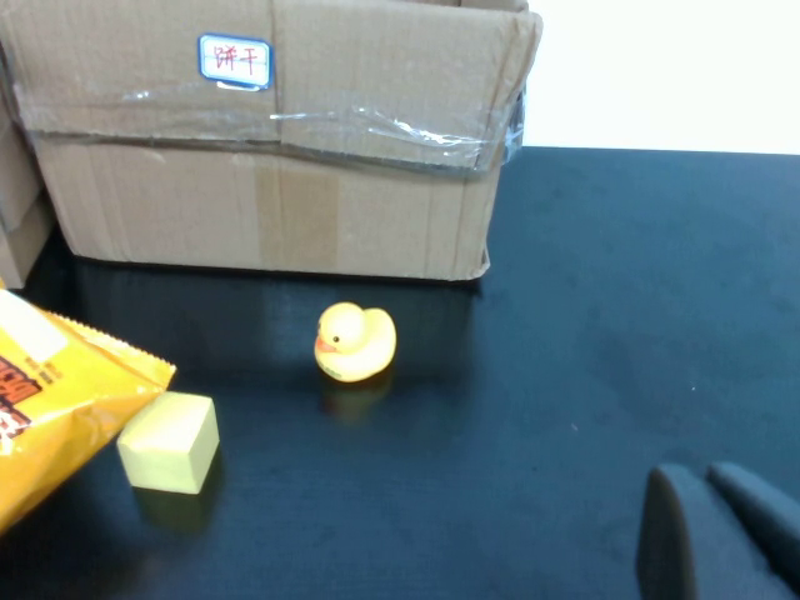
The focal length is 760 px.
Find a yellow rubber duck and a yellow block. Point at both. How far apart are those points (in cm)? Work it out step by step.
Yellow rubber duck: pixel (356, 340), depth: about 43.0 cm
Yellow block: pixel (168, 444), depth: about 36.1 cm
Difference in the image plane: about 9.8 cm
Depth difference = 43.0 - 36.1 = 6.9 cm
Straight-line distance = sqrt(difference in the image plane^2 + depth difference^2) = sqrt(9.8^2 + 6.9^2) = 12.0 cm
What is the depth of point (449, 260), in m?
0.503
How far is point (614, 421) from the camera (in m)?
0.437
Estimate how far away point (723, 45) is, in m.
0.625
